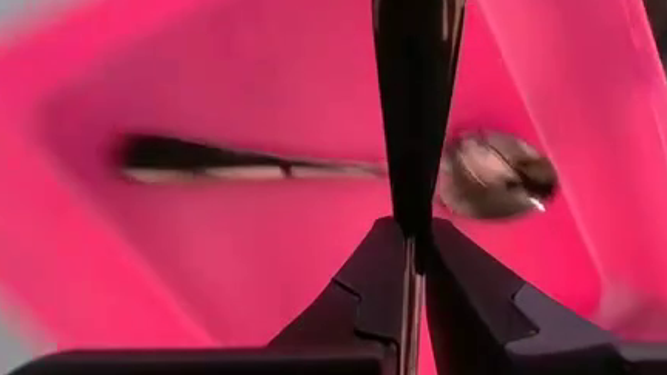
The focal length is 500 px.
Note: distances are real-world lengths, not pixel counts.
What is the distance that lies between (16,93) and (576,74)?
197mm

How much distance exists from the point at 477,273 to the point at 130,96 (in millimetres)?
136

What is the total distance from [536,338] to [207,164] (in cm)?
14.2

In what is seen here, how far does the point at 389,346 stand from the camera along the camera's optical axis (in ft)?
0.199

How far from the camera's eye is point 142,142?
0.568 ft

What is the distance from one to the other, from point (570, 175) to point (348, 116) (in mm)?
116

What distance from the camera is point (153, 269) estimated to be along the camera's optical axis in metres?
0.186

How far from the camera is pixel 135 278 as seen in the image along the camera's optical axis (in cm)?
18.4

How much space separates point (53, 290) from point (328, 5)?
5.38 inches

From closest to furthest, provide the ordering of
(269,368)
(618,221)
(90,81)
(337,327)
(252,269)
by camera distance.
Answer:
1. (269,368)
2. (337,327)
3. (90,81)
4. (252,269)
5. (618,221)

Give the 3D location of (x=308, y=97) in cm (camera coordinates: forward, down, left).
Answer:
(19.0, -3.4, 0.9)

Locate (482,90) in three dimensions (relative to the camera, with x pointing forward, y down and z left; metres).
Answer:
(0.218, -0.043, -0.066)

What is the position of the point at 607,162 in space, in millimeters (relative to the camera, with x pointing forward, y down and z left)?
(210, -11, -119)

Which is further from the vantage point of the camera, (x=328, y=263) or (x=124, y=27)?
(x=328, y=263)

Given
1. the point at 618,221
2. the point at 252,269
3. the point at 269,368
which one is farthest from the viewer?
the point at 618,221

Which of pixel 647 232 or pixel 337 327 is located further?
pixel 647 232

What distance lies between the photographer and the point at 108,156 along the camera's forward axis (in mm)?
172

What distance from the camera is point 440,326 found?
8.5 centimetres

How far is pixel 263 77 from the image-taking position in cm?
18.3

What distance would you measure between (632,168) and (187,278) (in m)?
0.182

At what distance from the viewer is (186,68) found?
174 mm

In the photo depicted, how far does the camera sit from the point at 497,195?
0.688 feet
